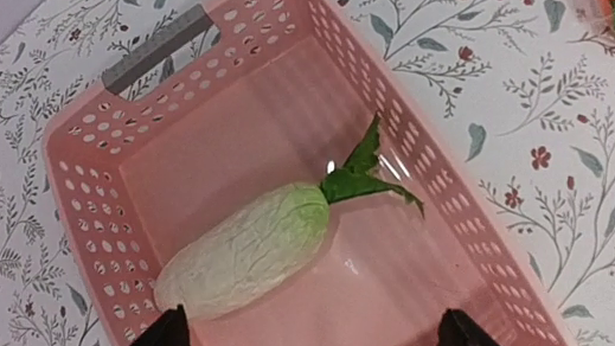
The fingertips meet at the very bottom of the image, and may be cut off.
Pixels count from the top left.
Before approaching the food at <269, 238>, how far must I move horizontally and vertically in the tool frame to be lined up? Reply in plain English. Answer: To center the food at <269, 238> on the tool axis, the gripper moves 0.024 metres left and 0.064 metres down.
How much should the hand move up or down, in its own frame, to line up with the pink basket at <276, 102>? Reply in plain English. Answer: The up/down offset of the pink basket at <276, 102> from the tool axis, in the gripper's own frame, is 0.024 metres down.
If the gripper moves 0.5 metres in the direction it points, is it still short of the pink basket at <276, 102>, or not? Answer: no
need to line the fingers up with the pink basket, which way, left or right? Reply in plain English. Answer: Measured against the claw, the pink basket lies left.
